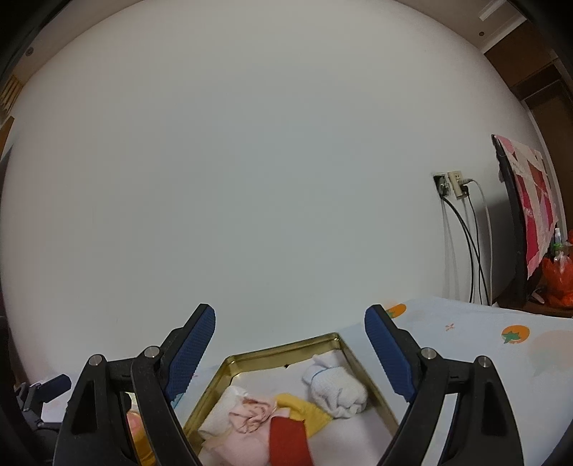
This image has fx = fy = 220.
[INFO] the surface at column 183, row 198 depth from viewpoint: 39.7 cm
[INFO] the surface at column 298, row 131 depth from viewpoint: 44.0 cm
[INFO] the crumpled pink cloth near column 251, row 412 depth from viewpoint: 17.5 cm
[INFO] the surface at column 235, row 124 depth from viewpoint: 41.2 cm
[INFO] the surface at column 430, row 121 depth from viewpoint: 53.7 cm
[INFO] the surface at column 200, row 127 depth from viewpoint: 39.7 cm
